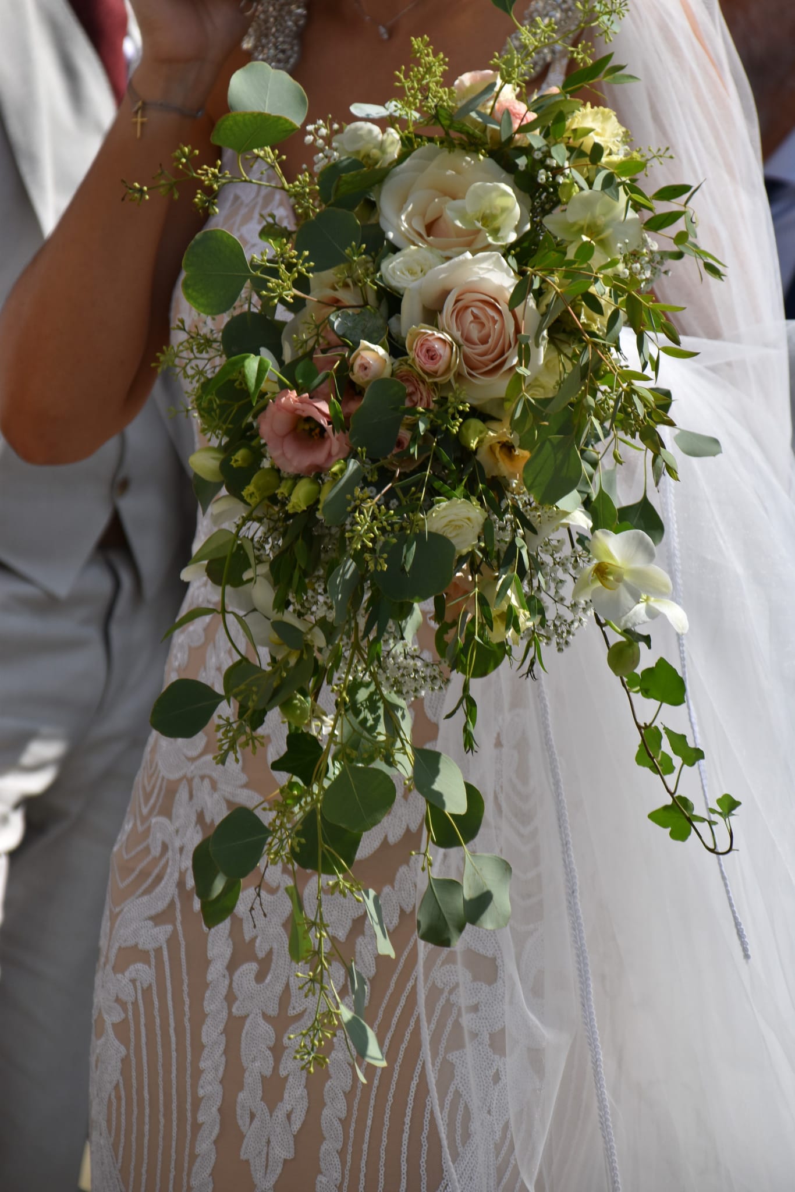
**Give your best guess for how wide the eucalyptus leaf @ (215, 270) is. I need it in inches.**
2.1 inches

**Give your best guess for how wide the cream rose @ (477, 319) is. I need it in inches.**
3.0 inches

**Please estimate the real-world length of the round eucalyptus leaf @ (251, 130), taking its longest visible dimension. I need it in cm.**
5.2 centimetres

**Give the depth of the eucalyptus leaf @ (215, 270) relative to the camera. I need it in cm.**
99.9 centimetres

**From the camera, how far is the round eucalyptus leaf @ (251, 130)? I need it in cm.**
99.8 centimetres

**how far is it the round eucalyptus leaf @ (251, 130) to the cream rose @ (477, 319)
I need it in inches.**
7.5 inches

